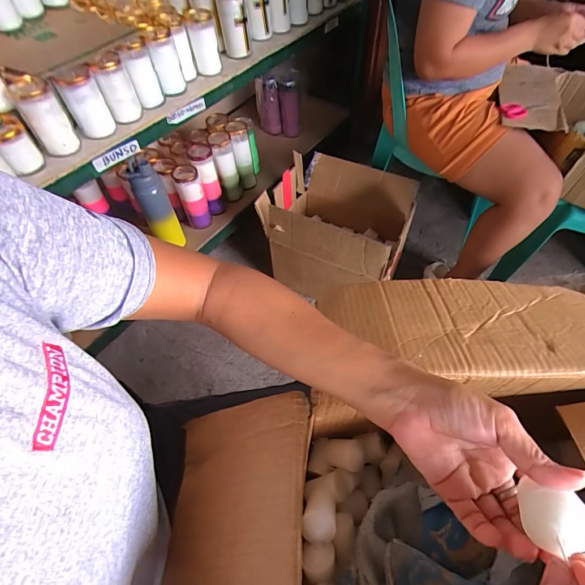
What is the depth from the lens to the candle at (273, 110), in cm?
146.2
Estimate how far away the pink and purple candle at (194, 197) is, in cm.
112.5
